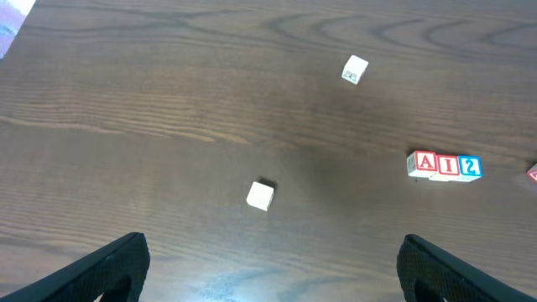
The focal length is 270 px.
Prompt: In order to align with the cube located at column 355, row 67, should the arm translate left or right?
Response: right

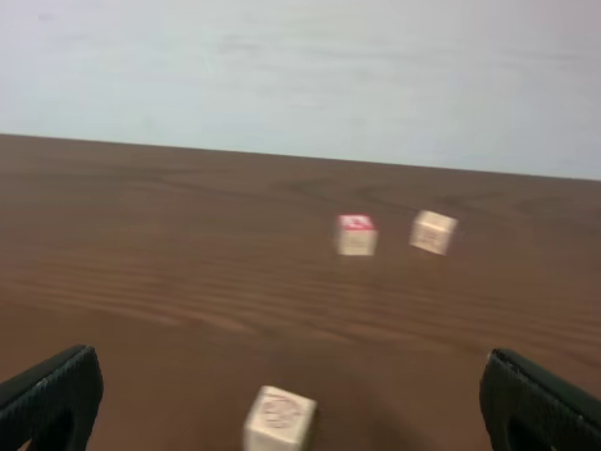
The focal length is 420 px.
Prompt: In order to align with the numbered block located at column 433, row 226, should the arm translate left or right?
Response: right

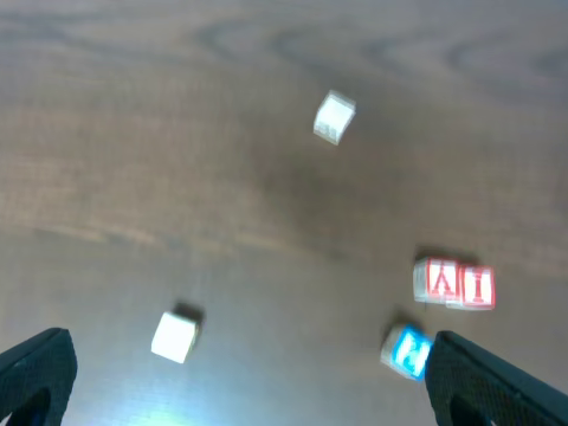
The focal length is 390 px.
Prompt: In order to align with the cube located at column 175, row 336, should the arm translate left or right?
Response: left

